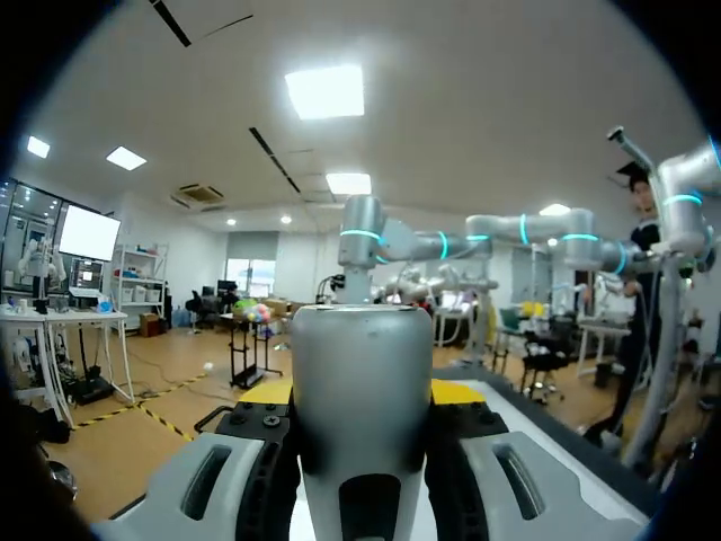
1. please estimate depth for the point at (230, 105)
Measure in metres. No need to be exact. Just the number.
1.5
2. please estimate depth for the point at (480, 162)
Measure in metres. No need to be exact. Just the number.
2.4
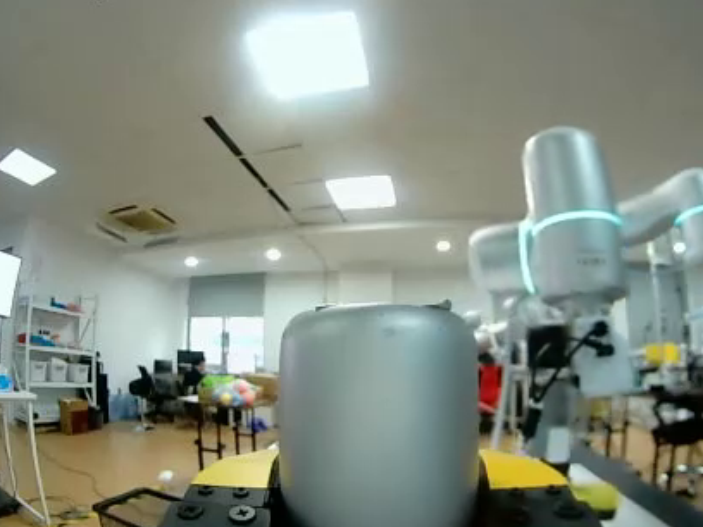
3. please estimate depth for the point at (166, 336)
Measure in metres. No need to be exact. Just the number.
5.3
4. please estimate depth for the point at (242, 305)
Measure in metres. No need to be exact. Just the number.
5.5
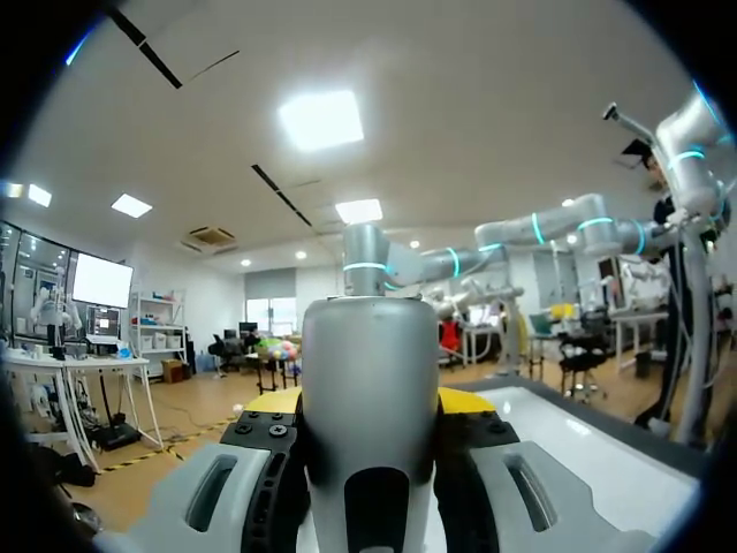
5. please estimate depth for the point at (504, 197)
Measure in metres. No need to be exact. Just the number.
3.1
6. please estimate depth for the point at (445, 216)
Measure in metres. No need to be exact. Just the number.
3.7
